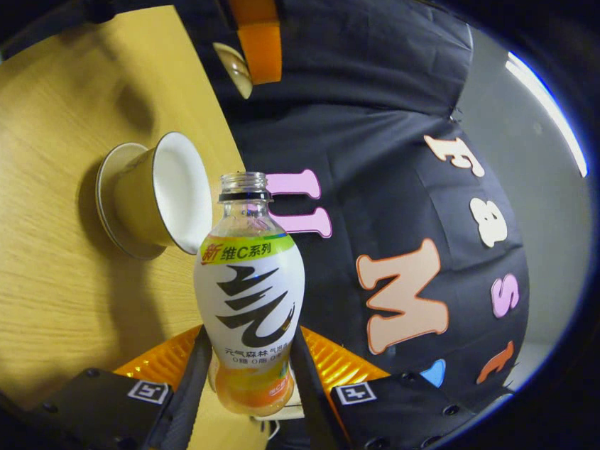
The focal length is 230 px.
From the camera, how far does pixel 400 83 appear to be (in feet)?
3.44

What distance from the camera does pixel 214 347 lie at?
0.339 ft

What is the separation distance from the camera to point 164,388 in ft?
0.17

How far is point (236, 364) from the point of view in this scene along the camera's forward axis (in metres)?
0.10

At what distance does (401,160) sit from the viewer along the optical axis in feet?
3.56

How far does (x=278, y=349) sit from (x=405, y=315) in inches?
34.59

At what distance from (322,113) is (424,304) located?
1143 mm

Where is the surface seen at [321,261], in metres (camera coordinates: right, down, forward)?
(0.086, 0.160, 0.877)

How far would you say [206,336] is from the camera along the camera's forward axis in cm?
11.0

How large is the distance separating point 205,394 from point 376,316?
2.535ft

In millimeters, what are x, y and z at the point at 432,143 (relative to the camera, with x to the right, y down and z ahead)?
(867, -578, 1190)

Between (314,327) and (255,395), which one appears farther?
(314,327)

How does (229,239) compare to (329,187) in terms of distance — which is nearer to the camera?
(229,239)

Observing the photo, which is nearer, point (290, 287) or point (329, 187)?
point (290, 287)

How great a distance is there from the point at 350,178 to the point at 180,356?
1038mm

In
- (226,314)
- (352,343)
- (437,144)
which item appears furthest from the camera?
(437,144)

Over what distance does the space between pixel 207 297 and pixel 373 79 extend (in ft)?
4.67

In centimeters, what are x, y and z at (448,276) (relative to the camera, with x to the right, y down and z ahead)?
(67.1, 24.2, 83.1)

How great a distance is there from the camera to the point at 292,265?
0.334 ft

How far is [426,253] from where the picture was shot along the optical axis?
2.811 feet

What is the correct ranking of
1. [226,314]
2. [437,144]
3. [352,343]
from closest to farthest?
1. [226,314]
2. [352,343]
3. [437,144]

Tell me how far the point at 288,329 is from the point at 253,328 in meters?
0.02

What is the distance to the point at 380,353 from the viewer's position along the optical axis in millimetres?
744
